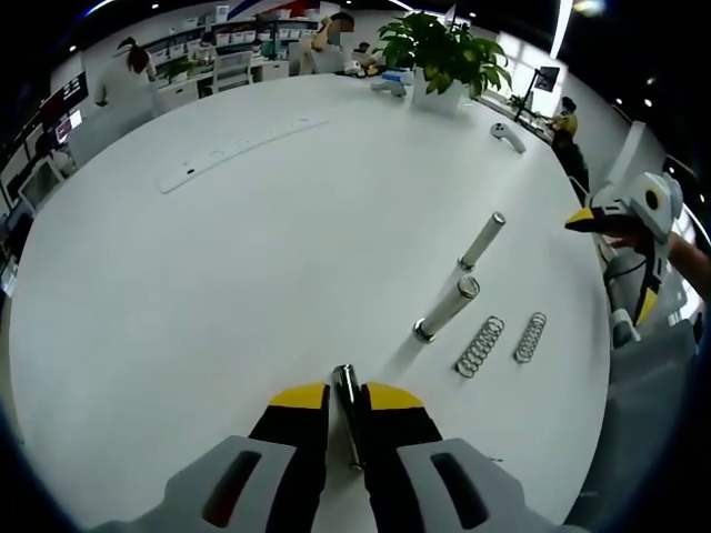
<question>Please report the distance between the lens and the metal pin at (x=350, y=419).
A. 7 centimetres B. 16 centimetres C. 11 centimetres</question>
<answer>C</answer>
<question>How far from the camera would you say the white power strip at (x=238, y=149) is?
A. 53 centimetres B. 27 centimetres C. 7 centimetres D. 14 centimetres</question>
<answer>B</answer>
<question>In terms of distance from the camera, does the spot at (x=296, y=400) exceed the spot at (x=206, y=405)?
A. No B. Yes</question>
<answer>A</answer>
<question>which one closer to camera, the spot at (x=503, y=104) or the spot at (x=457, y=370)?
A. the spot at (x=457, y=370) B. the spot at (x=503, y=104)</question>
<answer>A</answer>
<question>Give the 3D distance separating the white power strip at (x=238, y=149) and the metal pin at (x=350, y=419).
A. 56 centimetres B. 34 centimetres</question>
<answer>B</answer>
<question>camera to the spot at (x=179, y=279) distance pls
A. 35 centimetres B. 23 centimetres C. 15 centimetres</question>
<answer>C</answer>
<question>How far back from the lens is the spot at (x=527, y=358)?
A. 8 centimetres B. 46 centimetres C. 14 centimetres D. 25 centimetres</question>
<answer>C</answer>
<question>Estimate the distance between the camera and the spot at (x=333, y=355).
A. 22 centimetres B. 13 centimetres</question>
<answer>B</answer>
